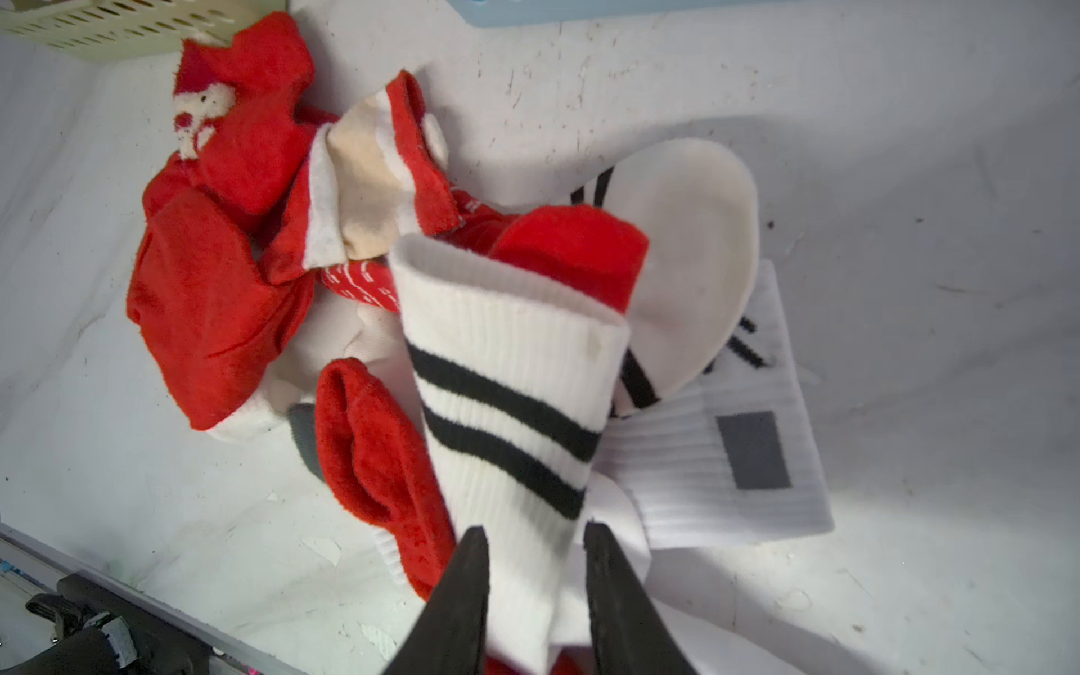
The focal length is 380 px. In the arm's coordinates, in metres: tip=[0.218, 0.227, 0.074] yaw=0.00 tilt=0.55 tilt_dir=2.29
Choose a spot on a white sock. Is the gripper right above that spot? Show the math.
White sock: at (504, 390)
Going straight down, the gripper lands at: (578, 480)
Offset right in the image ≈ -0.007 m
Offset up in the image ≈ 0.037 m
Image right, in the arm's axes = (cos(yaw), sin(yaw)) = (cos(0.00), sin(0.00)) = (1.000, 0.000)
Image up, in the arm's axes = (-sin(yaw), cos(yaw)) = (0.000, 1.000)
Move = offset right · image right + offset up · image up = -0.007 · (1.000, 0.000) + 0.037 · (0.000, 1.000) = (-0.007, 0.037) m
Target = tip + move = (0.218, 0.227) + (-0.007, 0.037) = (0.211, 0.264) m
Distance to move = √((-0.007)² + 0.037²) = 0.038 m
Lined up (within 0.02 m)? 0.038 ≥ 0.02, so no
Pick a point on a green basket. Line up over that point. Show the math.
Green basket: at (95, 29)
Going straight down, the gripper lands at: (578, 480)
Offset right in the image ≈ -0.264 m
Offset up in the image ≈ 0.193 m
Image right, in the arm's axes = (cos(yaw), sin(yaw)) = (cos(0.00), sin(0.00)) = (1.000, 0.000)
Image up, in the arm's axes = (-sin(yaw), cos(yaw)) = (0.000, 1.000)
Move = offset right · image right + offset up · image up = -0.264 · (1.000, 0.000) + 0.193 · (0.000, 1.000) = (-0.264, 0.193) m
Target = tip + move = (0.218, 0.227) + (-0.264, 0.193) = (-0.046, 0.420) m
Distance to move = √((-0.264)² + 0.193²) = 0.327 m
Already lined up (within 0.02 m)? 0.327 ≥ 0.02, so no
